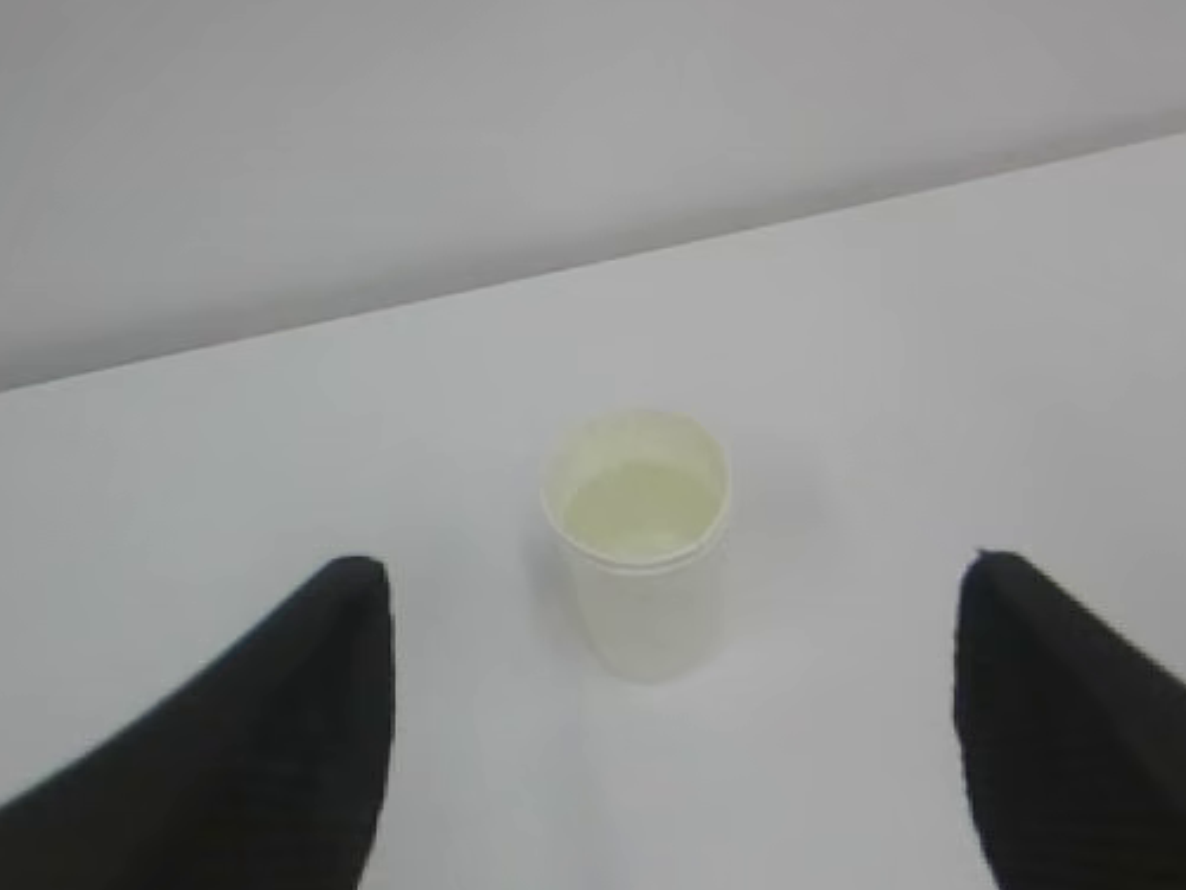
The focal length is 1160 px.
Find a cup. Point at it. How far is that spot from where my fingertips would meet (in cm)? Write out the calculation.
Where the fingertips would meet: at (675, 642), depth ~ 12.0 cm
Cup: at (640, 479), depth ~ 45.0 cm
Ahead = object depth - fingertip depth = 45.0 - 12.0 = 33.0 cm
Right of the fingertips ~ -0.7 cm
Down from the fingertips ~ 2.4 cm
Total distance = sqrt(ahead**2 + right**2 + down**2) = sqrt(33.0**2 + (-0.7)**2 + 2.4**2) = 33.1 cm
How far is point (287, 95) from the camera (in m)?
0.553
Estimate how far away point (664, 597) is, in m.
0.393
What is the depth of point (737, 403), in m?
0.551
